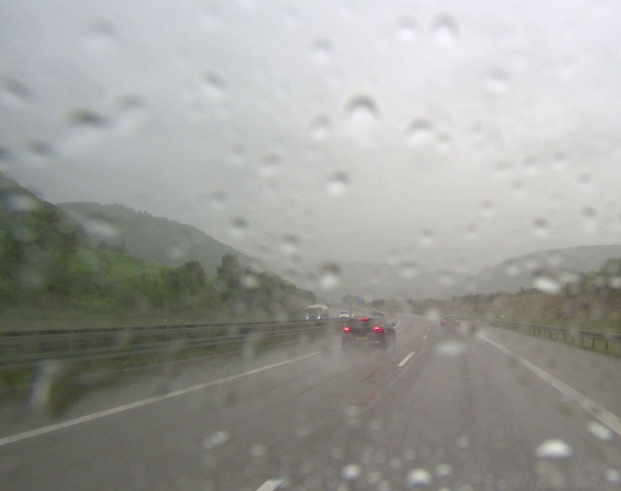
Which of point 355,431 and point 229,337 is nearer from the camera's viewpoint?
point 355,431

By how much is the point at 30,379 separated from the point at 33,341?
905mm

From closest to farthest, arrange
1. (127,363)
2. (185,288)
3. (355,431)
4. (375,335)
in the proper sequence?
(355,431) → (127,363) → (375,335) → (185,288)

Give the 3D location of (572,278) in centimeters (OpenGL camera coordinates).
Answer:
(2990, -331, -5570)

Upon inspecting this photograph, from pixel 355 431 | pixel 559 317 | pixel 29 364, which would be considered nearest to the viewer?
pixel 355 431

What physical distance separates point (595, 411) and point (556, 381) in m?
3.89

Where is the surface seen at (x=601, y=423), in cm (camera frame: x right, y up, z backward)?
(387, -234, -623)

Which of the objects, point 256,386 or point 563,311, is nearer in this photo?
point 256,386

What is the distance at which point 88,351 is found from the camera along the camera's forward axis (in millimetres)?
16034

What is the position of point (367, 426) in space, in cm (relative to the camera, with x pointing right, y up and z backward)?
(79, -243, -711)

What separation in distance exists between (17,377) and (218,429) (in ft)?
27.9

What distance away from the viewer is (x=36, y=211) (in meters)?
62.3

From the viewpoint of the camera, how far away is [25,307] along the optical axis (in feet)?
164

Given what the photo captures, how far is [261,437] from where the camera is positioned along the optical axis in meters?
6.97

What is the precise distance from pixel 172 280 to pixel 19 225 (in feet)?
63.3

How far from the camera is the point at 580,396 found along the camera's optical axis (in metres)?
8.41

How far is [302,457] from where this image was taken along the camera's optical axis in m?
5.87

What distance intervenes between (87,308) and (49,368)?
43.0 meters

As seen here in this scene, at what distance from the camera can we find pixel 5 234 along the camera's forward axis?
5422 cm

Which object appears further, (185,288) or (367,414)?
(185,288)

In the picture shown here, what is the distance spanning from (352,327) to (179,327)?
794 centimetres

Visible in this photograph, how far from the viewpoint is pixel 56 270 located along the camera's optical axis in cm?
5802

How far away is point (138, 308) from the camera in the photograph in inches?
2588
